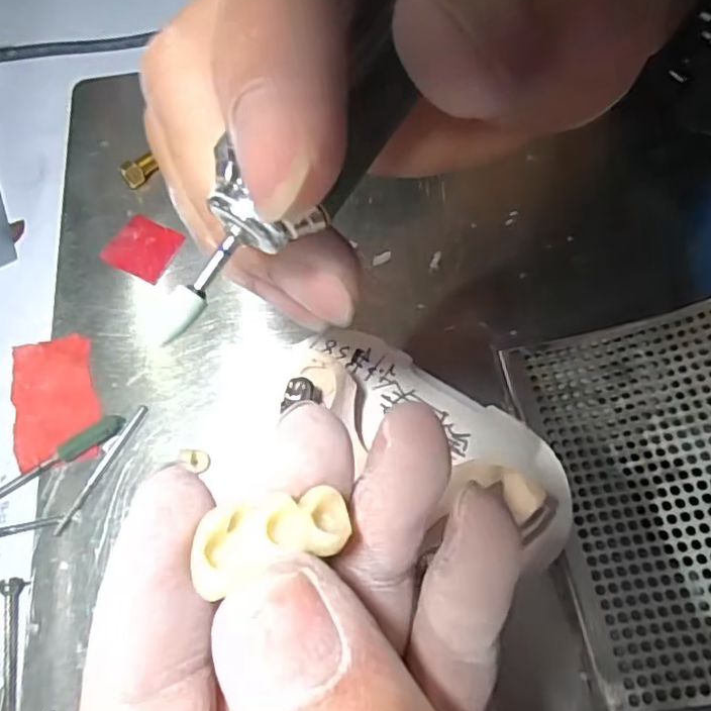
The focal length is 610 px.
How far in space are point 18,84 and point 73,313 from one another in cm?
12.1

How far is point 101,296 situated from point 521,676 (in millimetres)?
176

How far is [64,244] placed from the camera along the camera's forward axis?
0.224 metres

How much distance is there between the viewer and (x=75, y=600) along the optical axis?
186 millimetres

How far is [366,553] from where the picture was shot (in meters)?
0.100

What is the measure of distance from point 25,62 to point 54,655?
236 millimetres

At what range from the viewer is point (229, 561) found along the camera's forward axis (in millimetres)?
86

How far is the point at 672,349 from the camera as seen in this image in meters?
0.191

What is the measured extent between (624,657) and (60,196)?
0.786 feet

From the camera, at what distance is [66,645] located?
7.19 inches

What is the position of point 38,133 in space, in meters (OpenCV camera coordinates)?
(-0.134, -0.095, 0.242)

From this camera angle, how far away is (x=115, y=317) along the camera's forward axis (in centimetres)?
21.4

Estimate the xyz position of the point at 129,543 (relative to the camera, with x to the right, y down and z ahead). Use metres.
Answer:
(-0.030, 0.023, 0.084)

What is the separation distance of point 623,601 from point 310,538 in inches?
4.85

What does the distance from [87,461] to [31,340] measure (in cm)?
4.9

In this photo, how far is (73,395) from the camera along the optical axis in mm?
205

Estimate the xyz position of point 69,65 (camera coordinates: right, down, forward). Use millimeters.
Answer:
(-130, -132, 255)

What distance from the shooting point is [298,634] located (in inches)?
3.30
